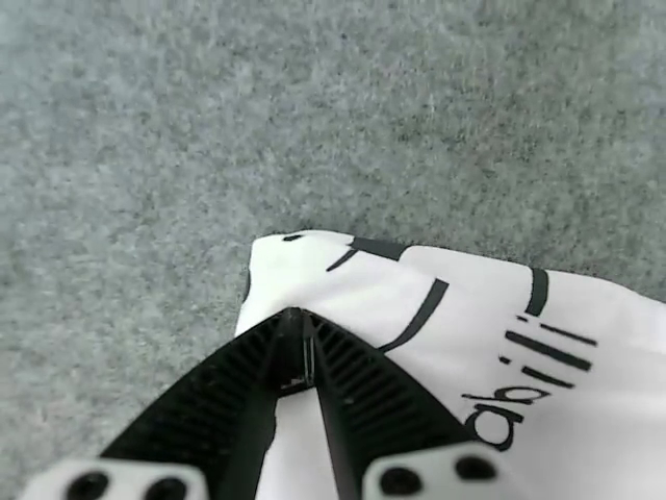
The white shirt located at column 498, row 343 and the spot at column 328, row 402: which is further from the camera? The white shirt located at column 498, row 343
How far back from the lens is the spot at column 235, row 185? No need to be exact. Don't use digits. Five inches
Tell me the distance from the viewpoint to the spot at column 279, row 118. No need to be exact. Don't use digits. Five inches
